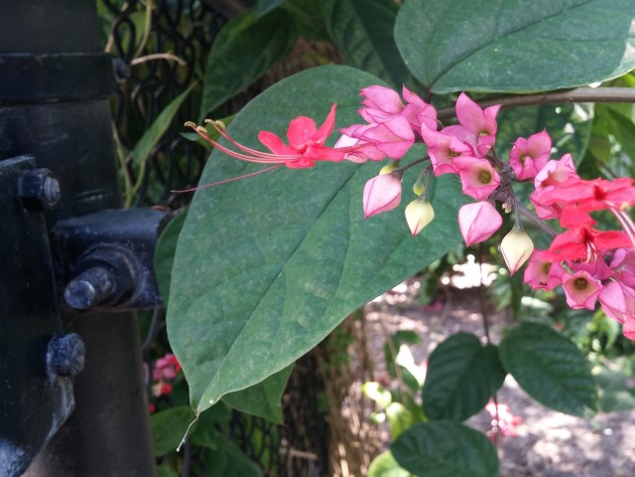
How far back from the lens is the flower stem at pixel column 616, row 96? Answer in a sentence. The scene depth at the flower stem at pixel column 616, row 96 is 12.6 inches.
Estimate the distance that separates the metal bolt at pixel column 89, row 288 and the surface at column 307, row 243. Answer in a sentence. The metal bolt at pixel column 89, row 288 and the surface at column 307, row 243 are 2.5 inches apart.
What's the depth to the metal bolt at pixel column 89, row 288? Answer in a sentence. The distance between the lens and the metal bolt at pixel column 89, row 288 is 11.3 inches.
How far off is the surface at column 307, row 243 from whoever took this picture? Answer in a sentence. The estimated depth of the surface at column 307, row 243 from the camera is 12.0 inches.
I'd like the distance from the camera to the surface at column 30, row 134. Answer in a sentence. The surface at column 30, row 134 sits 11.9 inches from the camera.
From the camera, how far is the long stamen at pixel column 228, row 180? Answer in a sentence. The distance between the camera and the long stamen at pixel column 228, row 180 comes out to 11.8 inches.
